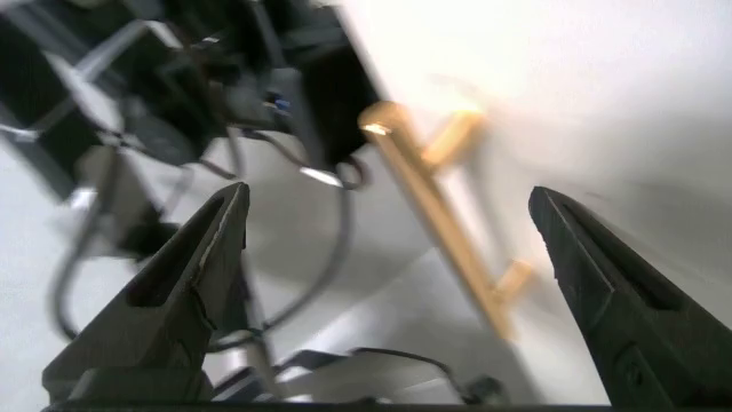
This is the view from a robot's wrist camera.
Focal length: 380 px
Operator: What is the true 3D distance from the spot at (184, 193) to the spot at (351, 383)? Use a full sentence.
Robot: distance from the spot at (184, 193) to the spot at (351, 383) is roughly 460 mm
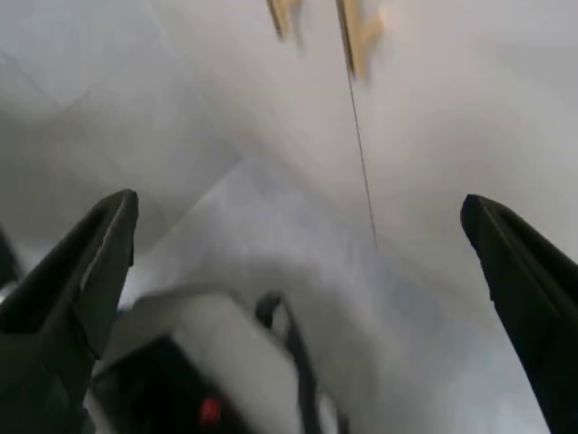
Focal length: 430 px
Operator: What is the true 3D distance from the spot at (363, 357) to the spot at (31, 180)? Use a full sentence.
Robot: distance from the spot at (363, 357) to the spot at (31, 180) is roughly 653 mm
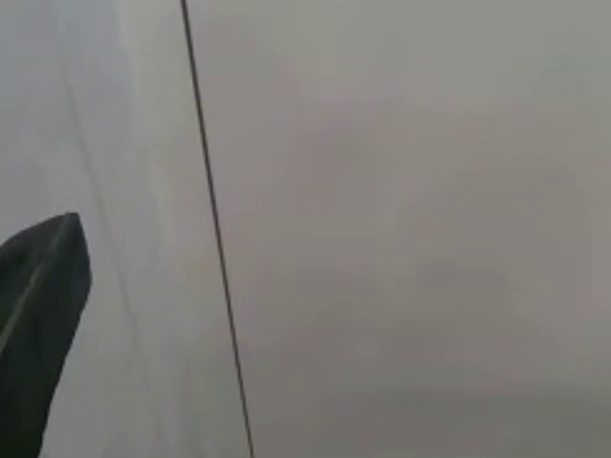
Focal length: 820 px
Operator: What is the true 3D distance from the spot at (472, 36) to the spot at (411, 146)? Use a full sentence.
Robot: distance from the spot at (472, 36) to the spot at (411, 146) is roughly 72 mm
